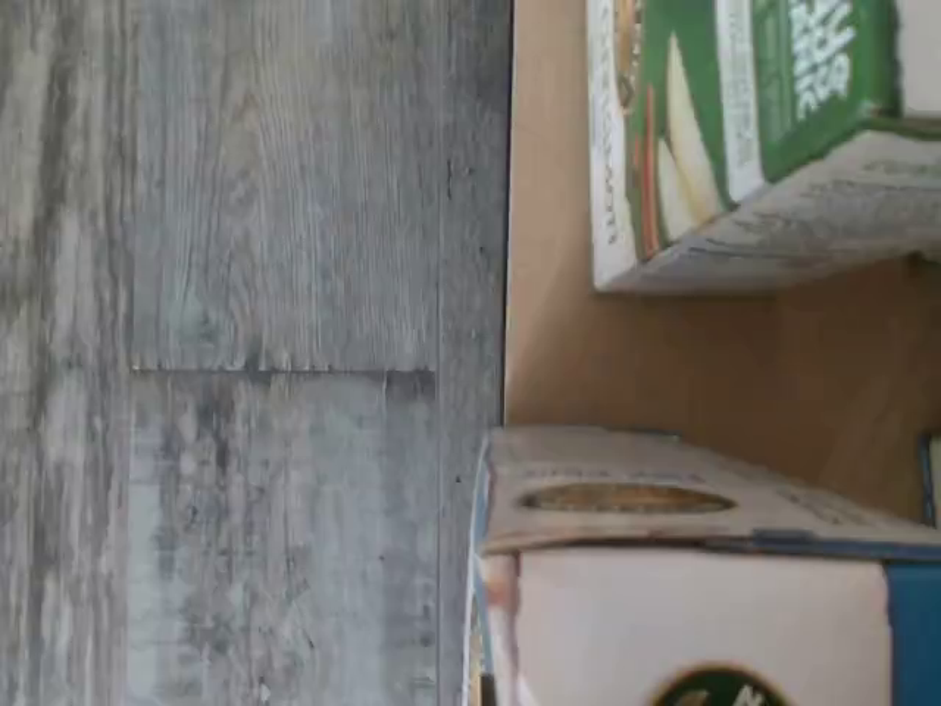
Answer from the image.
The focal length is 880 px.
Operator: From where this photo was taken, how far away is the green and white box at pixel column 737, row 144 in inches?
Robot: about 5.8 in
